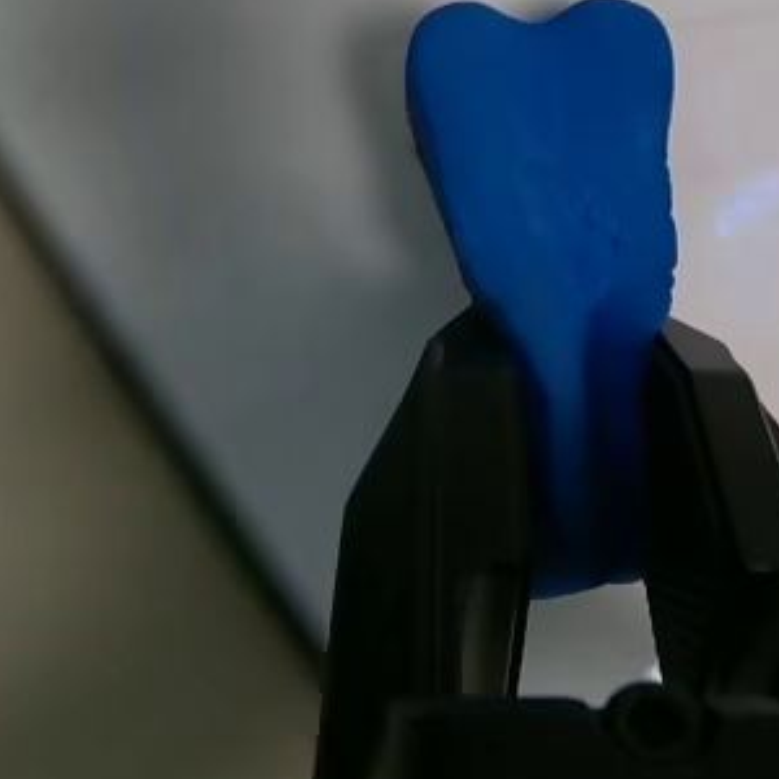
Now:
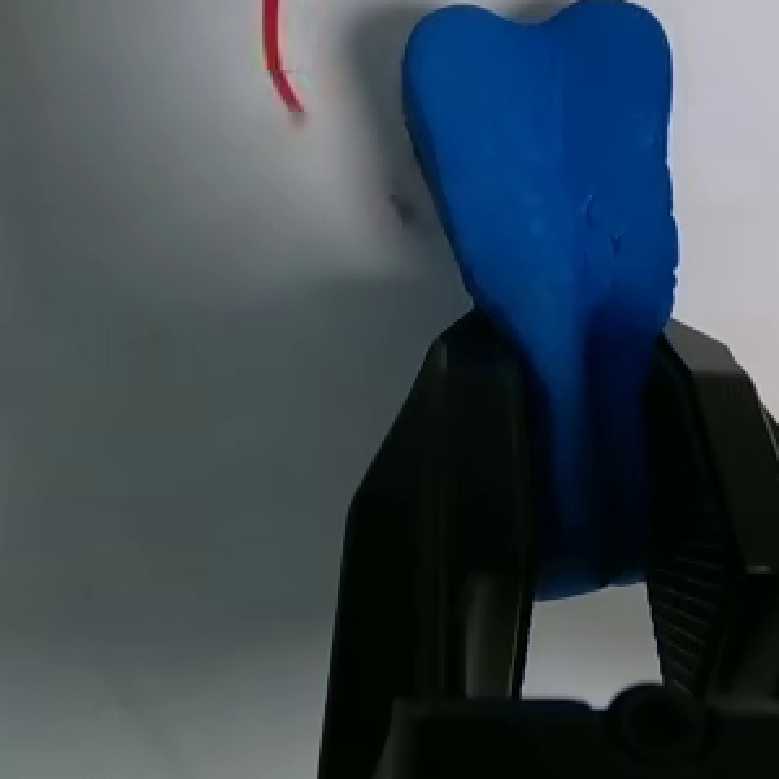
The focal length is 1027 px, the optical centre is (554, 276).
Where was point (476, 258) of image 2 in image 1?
on the gripper
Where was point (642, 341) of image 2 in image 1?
on the gripper
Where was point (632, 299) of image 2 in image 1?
on the gripper
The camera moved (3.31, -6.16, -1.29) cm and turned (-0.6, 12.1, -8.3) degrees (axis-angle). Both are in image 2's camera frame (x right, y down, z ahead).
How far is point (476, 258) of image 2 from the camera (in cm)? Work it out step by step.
Match in image 1: it moves with the camera, so can't triangulate
Depth ≈ 12.0 cm
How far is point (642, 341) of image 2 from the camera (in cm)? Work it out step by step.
Match in image 1: it moves with the camera, so can't triangulate
Depth ≈ 12.0 cm
